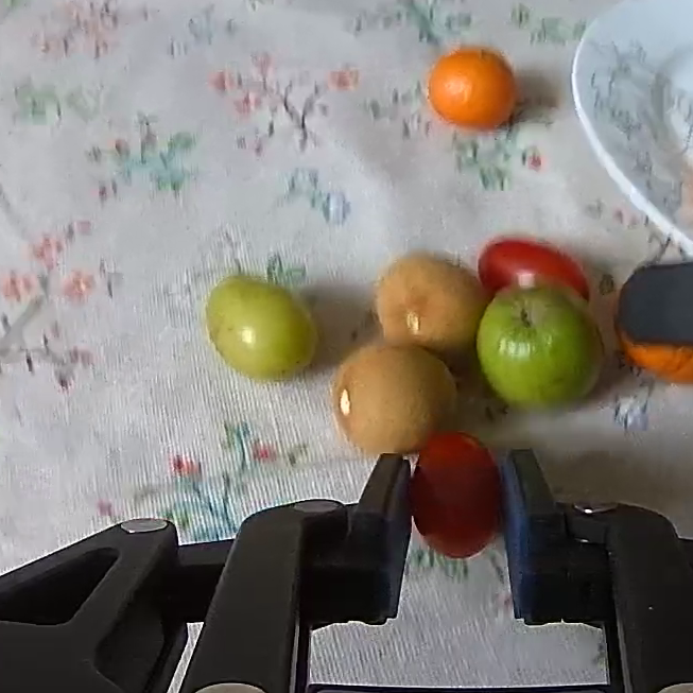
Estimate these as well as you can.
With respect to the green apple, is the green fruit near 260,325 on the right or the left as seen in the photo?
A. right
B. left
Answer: B
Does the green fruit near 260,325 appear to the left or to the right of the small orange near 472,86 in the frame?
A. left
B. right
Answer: A
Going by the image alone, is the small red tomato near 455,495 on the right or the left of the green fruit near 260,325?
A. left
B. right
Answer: B
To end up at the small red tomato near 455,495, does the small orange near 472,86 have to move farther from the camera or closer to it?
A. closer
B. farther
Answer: A
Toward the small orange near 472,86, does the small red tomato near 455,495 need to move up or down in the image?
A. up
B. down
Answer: A
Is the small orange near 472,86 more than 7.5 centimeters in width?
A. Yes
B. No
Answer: B
